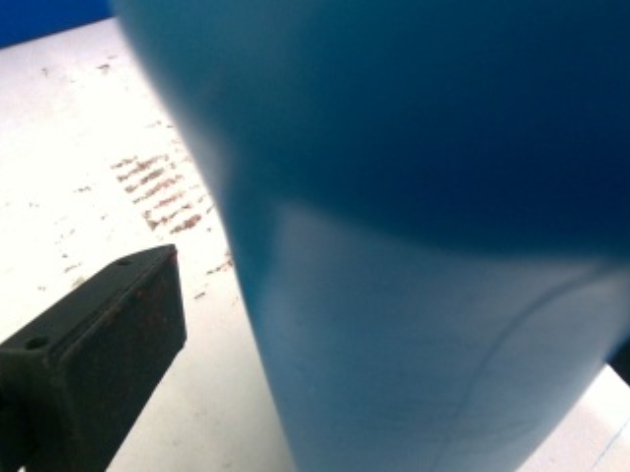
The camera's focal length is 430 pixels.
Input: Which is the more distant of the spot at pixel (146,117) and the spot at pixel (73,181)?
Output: the spot at pixel (146,117)
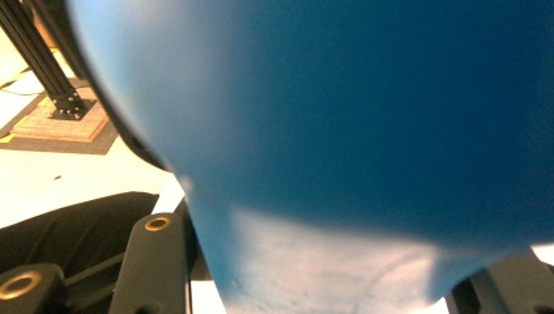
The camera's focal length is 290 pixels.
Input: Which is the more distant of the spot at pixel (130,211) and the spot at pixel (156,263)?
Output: the spot at pixel (130,211)
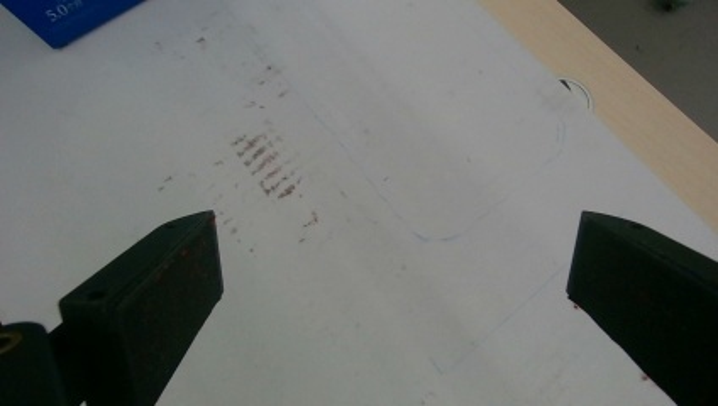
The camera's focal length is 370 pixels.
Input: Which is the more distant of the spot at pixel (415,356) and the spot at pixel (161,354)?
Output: the spot at pixel (415,356)
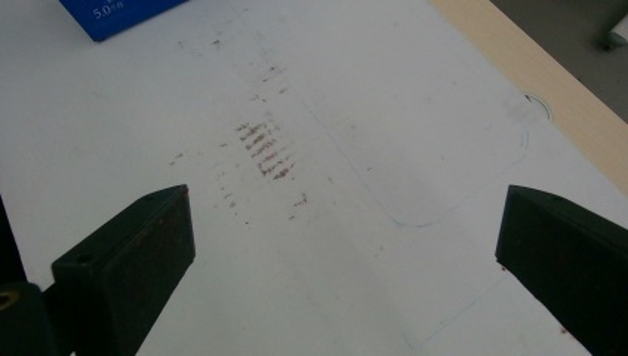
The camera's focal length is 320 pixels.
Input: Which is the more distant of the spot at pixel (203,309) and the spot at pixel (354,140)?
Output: the spot at pixel (354,140)
